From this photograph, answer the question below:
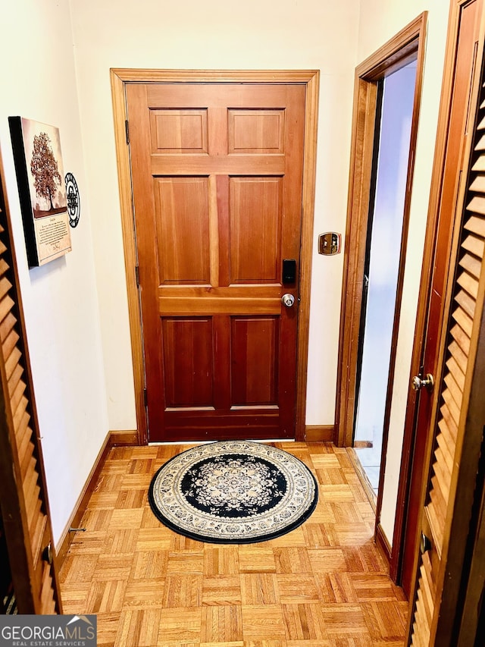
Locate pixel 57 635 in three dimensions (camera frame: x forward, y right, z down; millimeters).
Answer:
(1129, -434, 733)

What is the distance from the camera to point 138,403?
288 cm

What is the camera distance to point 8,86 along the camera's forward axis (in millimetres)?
1610

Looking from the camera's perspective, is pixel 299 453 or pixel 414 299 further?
pixel 299 453

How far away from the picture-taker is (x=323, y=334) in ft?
9.22

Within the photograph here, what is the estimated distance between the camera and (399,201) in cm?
279

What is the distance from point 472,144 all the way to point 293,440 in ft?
7.79

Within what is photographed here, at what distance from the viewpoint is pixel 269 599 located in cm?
185

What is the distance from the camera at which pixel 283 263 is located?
106 inches

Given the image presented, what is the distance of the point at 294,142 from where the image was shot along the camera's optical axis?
8.27 ft

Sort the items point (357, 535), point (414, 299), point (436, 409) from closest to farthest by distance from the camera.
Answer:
point (436, 409)
point (414, 299)
point (357, 535)

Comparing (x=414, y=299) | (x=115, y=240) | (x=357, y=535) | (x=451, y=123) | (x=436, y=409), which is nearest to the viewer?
(x=436, y=409)

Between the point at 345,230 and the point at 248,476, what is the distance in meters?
1.45

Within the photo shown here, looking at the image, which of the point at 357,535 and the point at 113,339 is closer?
the point at 357,535

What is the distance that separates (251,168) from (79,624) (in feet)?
6.94

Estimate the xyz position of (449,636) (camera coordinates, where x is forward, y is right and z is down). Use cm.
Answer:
(86, 37, 56)

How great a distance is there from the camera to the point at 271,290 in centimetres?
273

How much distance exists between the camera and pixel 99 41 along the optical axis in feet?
7.74

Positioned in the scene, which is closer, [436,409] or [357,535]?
[436,409]

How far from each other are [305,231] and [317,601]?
1762 millimetres

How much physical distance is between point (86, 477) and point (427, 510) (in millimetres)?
1879

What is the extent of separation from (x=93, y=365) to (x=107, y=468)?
0.60 metres

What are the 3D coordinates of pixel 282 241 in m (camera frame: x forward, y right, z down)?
(2.66, 0.22, -0.45)
